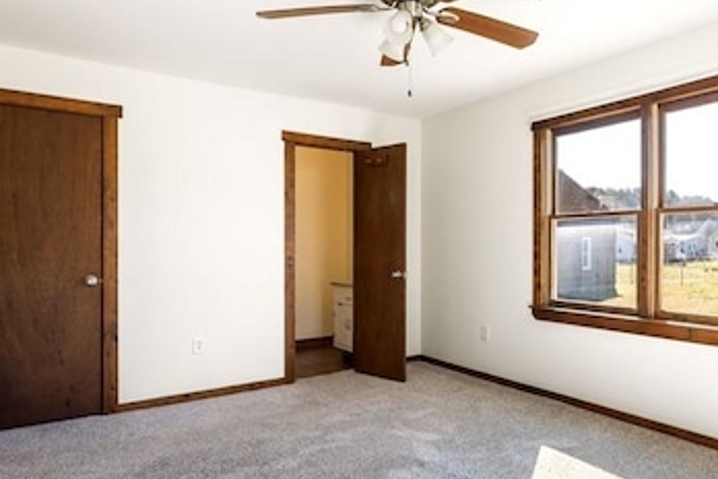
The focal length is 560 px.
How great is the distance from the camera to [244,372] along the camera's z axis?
4.74m

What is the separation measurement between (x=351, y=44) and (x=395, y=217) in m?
1.68

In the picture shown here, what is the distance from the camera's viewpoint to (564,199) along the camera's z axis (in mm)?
4087

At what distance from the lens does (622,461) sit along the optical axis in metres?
2.79

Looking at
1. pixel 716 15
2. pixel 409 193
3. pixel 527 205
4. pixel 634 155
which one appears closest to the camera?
pixel 716 15

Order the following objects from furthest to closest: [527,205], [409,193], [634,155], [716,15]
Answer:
[409,193], [527,205], [634,155], [716,15]

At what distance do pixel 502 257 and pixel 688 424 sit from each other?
1.94 metres

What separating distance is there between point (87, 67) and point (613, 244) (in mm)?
3869

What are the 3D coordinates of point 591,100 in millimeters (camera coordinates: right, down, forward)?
(1651, -982, 3718)

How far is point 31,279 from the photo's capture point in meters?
4.08

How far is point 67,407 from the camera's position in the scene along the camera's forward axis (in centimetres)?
414

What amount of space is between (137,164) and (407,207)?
2.24 metres

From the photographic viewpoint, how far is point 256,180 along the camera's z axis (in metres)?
4.82

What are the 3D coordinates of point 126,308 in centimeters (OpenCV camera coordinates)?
(-161, 51, 434)

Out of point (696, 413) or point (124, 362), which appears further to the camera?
point (124, 362)

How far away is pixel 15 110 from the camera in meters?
4.06

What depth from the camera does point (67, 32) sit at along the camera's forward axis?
3.71 m

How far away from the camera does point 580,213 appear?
3914 mm

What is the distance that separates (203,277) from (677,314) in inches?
137

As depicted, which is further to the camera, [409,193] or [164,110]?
[409,193]

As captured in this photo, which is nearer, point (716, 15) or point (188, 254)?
point (716, 15)

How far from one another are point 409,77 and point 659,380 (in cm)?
277

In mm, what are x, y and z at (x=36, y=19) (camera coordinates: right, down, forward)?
(-1765, -1232, 3536)
